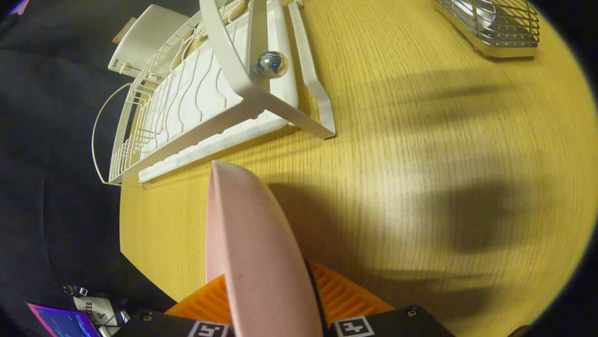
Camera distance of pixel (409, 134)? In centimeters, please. 13.8 centimeters.
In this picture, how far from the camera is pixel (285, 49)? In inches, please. 7.7 inches.
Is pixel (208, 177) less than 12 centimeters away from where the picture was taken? No.
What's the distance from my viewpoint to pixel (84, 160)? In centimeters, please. 58.0 centimeters.
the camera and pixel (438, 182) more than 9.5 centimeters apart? Yes.
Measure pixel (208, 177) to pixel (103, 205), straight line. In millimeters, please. 784 millimeters.
